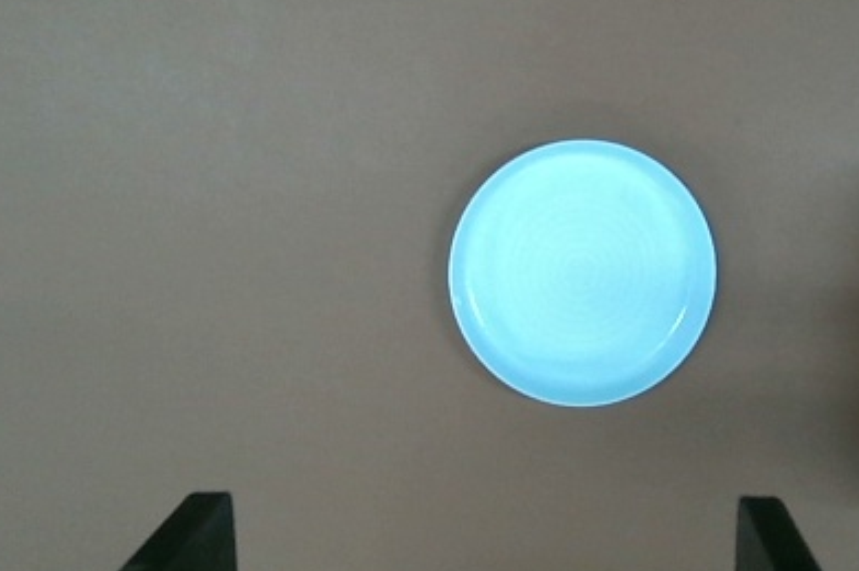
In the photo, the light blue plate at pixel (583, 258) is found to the right of the gripper.
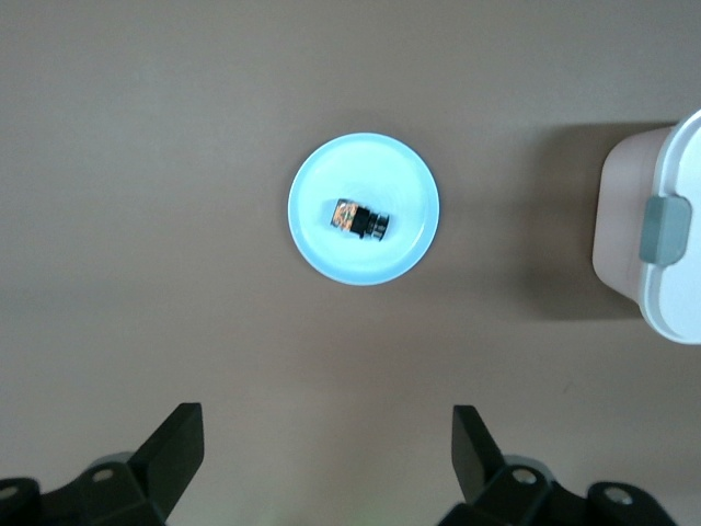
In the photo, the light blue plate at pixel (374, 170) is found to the right of the gripper.
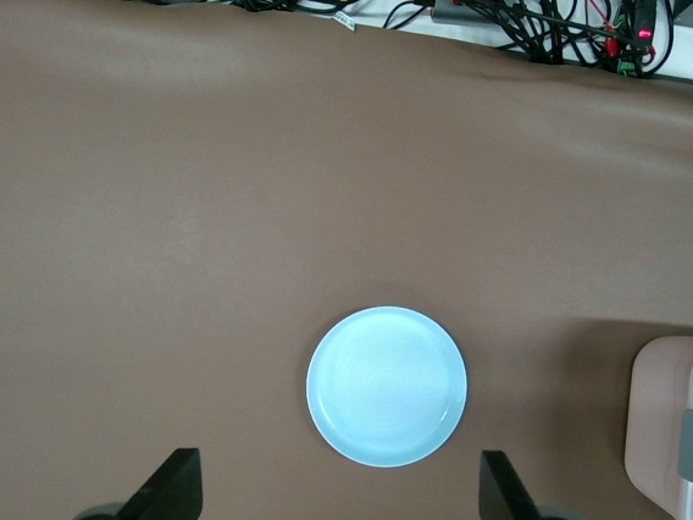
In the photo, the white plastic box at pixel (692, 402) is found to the right of the gripper.
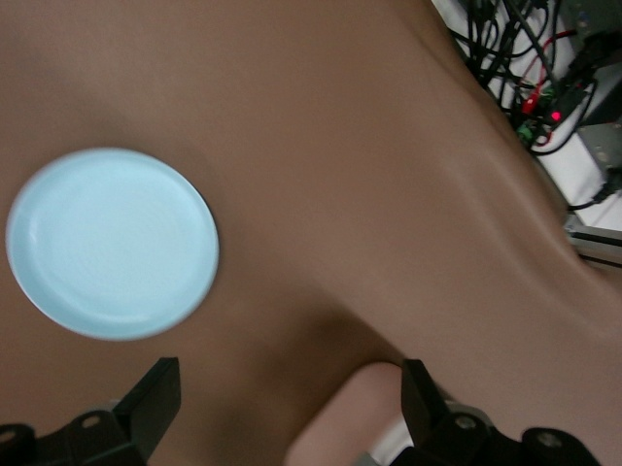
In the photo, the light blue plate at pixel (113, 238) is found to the left of the gripper.
